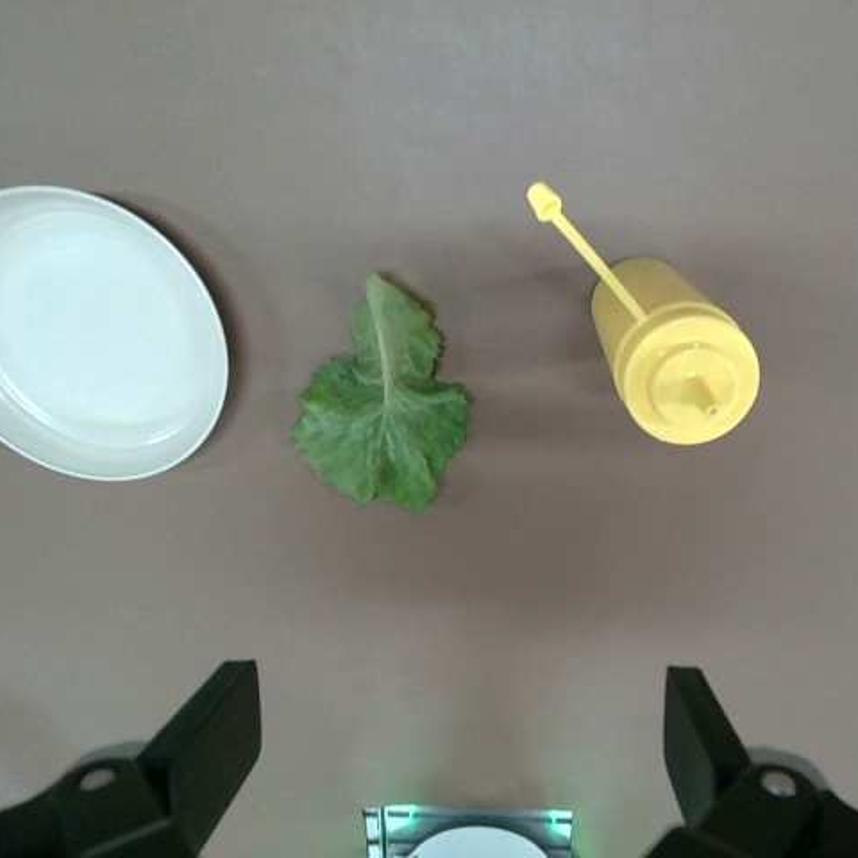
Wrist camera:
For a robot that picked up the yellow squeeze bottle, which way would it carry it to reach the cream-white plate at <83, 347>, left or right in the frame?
left
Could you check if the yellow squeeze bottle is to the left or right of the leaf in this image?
right
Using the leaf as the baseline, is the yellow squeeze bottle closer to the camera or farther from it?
closer
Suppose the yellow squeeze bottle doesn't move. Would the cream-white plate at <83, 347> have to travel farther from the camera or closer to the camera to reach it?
closer
